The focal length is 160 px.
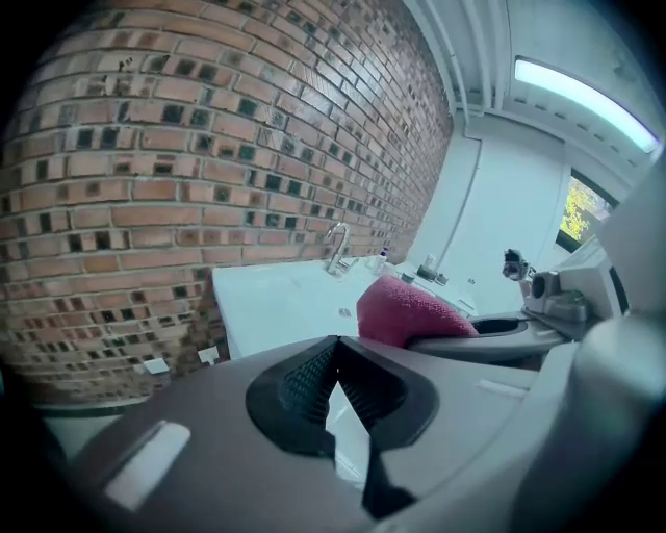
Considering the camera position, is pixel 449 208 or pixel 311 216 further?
pixel 449 208

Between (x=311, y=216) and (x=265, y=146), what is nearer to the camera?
(x=265, y=146)

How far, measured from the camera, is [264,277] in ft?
1.688

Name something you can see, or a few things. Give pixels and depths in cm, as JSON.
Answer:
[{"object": "basin", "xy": [274, 302], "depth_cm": 45.1}, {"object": "faucet", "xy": [335, 261], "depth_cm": 72.6}]

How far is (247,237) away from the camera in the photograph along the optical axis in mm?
454

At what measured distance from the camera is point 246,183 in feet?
1.219

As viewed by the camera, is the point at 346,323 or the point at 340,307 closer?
the point at 346,323

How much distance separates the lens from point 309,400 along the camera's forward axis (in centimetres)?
7.2

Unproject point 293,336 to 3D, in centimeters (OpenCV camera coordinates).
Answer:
(-10.9, 19.2, 38.9)

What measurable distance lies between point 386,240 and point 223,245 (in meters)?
1.079

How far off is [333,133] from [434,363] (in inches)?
25.49

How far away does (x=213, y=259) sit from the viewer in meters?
0.407

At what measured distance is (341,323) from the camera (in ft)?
1.656

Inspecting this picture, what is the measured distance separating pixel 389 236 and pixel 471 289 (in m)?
1.131

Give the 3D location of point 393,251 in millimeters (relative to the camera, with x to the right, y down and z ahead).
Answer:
(550, -125, 1416)

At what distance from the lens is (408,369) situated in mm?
63

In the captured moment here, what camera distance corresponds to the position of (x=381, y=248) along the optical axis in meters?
1.186

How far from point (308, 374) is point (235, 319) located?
1.218ft
